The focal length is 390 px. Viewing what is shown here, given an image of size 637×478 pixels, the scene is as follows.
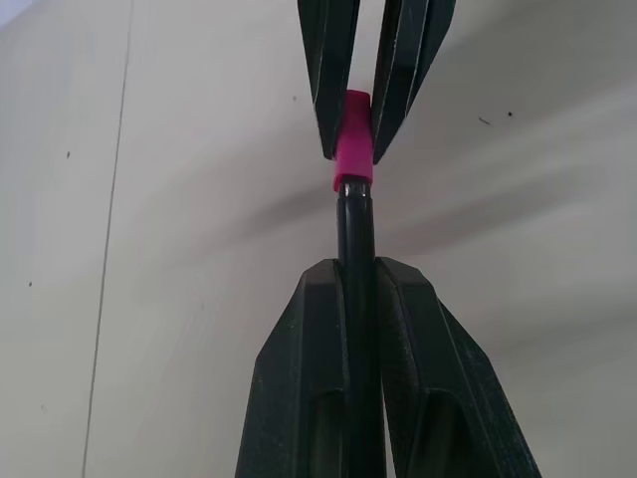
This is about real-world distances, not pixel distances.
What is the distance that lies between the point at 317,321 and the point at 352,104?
0.066m

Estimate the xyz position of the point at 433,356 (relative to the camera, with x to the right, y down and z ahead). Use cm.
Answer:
(1.9, 1.9, 6.4)

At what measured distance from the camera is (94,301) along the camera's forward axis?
0.225 metres

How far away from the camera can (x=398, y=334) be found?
0.070 metres

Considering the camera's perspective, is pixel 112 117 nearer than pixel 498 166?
No

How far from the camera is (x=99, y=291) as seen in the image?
0.227 meters

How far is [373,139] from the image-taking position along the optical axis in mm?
107

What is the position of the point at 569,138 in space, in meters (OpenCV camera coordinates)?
(0.089, -0.036, 0.139)

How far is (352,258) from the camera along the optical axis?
9.3cm

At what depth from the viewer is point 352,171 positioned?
10.2 cm

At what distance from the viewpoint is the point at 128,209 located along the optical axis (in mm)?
244

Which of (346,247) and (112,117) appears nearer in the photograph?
(346,247)

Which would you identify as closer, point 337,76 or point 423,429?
point 423,429

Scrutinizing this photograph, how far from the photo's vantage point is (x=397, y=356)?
0.069 m

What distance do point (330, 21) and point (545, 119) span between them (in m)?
0.098

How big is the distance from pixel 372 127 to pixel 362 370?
64 millimetres

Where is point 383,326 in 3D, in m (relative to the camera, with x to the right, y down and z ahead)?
(0.013, 0.017, 0.080)

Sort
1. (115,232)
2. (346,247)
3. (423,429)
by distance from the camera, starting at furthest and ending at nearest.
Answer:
(115,232), (346,247), (423,429)

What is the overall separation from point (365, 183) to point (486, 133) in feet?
0.253

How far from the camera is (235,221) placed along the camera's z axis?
197mm

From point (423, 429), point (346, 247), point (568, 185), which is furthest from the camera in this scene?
point (568, 185)

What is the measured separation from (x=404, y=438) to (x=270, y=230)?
0.424 ft

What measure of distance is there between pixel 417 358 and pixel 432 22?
0.078m
